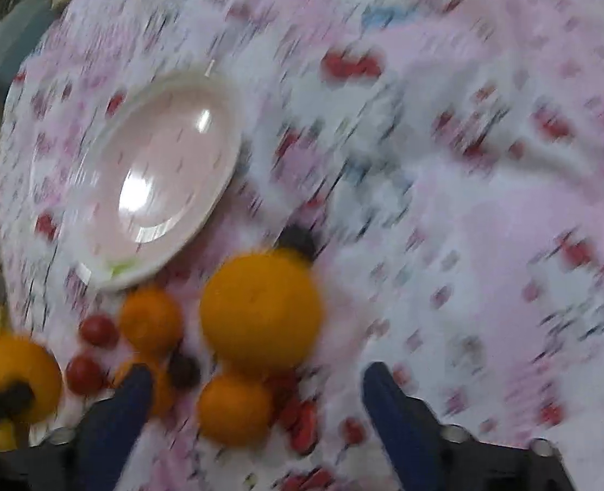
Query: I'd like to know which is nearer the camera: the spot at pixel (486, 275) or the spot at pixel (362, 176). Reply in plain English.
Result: The nearer one is the spot at pixel (486, 275).
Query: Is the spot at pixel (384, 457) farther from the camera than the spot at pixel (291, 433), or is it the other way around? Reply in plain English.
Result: The spot at pixel (291, 433), by depth.
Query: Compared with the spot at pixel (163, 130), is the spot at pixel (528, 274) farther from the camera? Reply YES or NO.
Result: NO
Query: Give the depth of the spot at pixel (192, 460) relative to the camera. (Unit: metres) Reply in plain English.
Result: Roughly 0.167 m.
